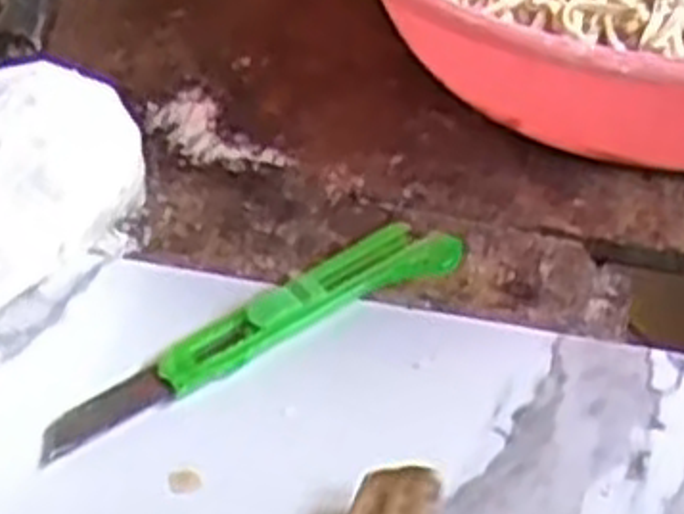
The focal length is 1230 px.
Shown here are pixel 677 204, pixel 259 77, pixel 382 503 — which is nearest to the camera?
pixel 382 503

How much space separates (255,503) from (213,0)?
0.34 m

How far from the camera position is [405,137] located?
0.64 m

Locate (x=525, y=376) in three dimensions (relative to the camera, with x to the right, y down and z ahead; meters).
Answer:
(0.077, 0.051, 0.515)

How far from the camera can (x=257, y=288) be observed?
552 mm

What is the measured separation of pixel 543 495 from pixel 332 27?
31.1 cm

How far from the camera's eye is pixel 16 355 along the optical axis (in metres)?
0.53

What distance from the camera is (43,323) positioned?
54.0 centimetres

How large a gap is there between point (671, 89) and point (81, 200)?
0.842ft

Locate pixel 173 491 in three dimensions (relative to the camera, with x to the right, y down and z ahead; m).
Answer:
(-0.064, 0.090, 0.485)

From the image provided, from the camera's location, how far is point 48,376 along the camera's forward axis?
1.720ft

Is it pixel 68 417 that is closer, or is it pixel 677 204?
pixel 68 417

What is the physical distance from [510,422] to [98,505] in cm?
16.3

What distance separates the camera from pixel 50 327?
21.22 inches

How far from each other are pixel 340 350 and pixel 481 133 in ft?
0.55

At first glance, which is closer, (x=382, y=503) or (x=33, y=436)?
(x=382, y=503)

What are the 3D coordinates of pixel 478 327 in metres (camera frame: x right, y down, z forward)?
(0.060, 0.031, 0.537)

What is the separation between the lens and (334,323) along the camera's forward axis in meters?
0.53

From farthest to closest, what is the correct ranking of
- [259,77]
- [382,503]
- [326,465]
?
1. [259,77]
2. [326,465]
3. [382,503]

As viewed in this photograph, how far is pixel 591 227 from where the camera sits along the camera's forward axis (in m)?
0.59

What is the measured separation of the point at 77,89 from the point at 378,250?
5.88 inches

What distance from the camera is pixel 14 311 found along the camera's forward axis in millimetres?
547
